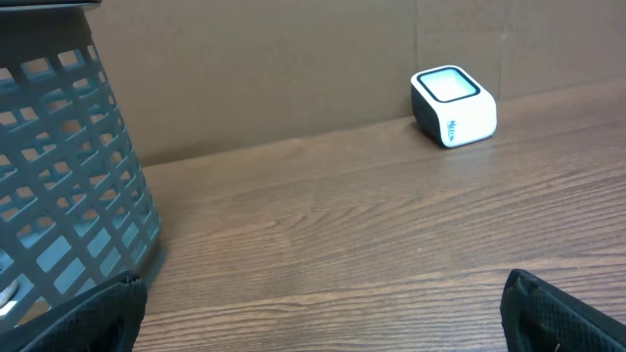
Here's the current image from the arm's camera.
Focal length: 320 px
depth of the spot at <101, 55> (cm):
57.1
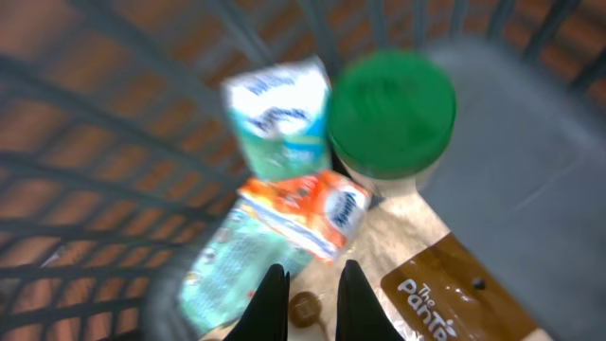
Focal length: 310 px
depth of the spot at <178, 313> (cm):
24.6
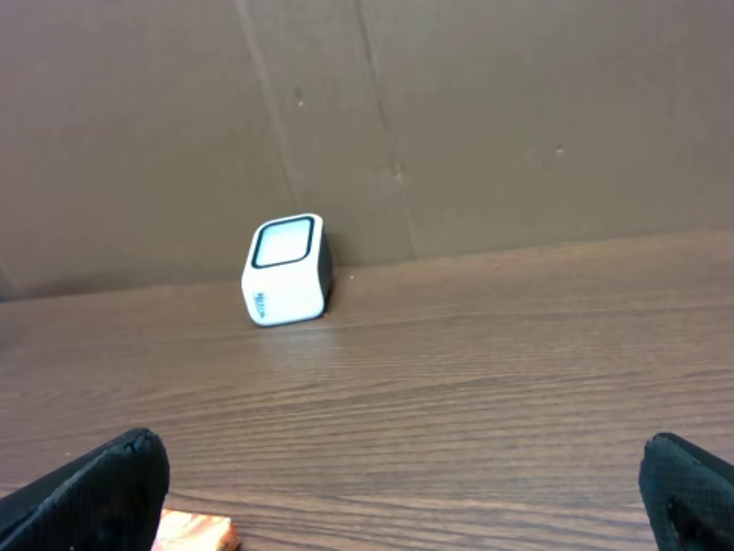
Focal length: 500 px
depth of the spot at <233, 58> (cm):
61.3
